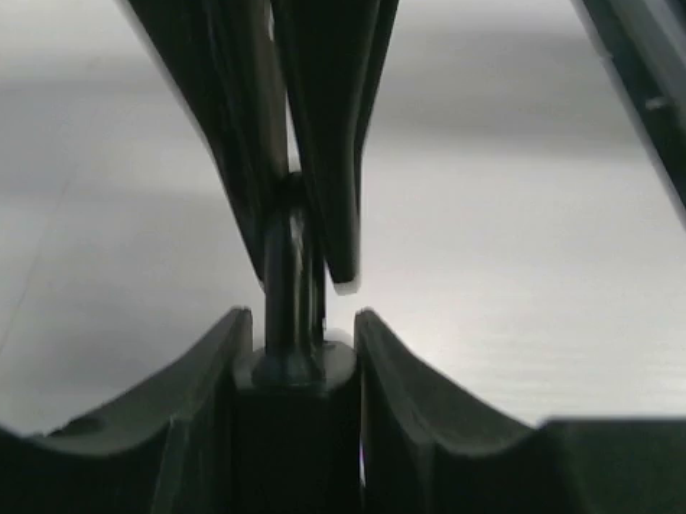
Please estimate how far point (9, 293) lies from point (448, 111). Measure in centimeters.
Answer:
19.3 cm.
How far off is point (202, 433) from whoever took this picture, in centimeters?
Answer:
8.8 cm.
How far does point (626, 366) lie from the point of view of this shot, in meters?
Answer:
0.186 m.
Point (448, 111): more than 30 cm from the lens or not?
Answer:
No.
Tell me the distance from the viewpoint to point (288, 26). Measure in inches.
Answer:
3.4 in.
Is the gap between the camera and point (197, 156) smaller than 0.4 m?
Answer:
Yes.
